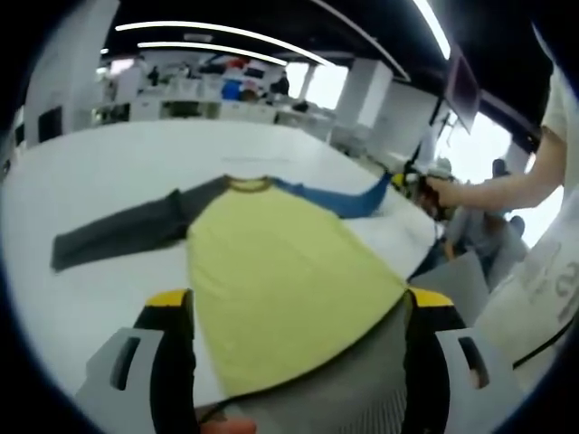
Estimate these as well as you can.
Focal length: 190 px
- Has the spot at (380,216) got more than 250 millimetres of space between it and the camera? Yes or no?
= Yes
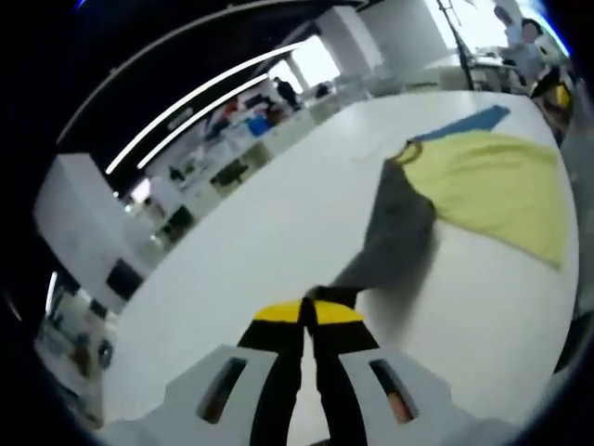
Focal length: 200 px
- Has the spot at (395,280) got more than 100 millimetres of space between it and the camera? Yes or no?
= Yes
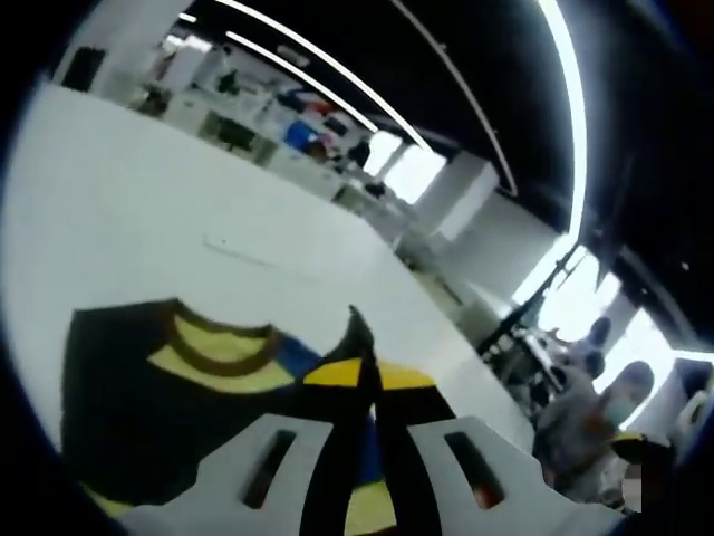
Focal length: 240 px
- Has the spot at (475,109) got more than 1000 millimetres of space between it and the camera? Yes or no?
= Yes
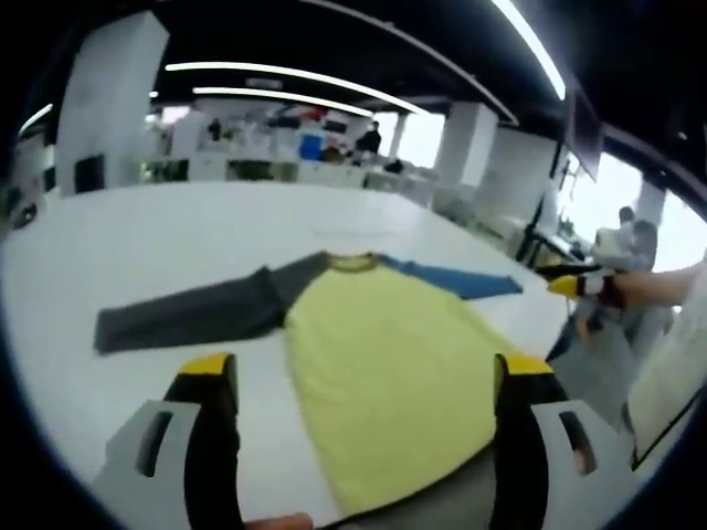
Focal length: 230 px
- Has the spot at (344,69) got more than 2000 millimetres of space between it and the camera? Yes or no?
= Yes
